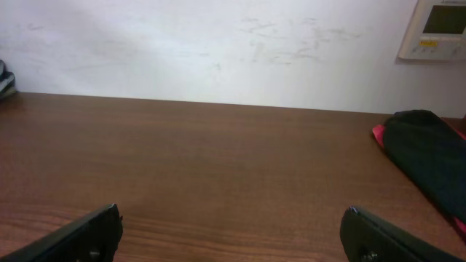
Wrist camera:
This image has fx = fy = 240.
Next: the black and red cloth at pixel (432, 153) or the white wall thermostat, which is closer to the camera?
the black and red cloth

